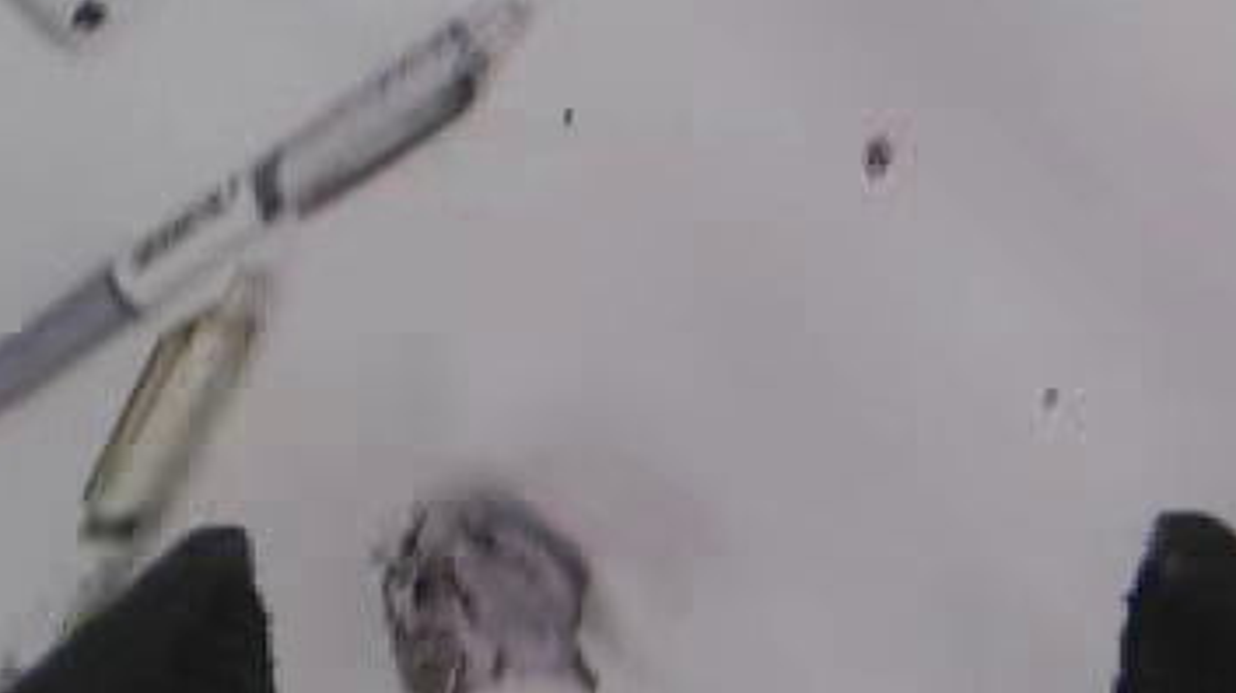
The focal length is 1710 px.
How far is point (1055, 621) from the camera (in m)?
0.337
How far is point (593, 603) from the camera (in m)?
0.342
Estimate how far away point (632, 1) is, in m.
0.330
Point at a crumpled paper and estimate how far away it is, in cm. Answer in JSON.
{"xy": [484, 600], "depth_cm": 31.4}
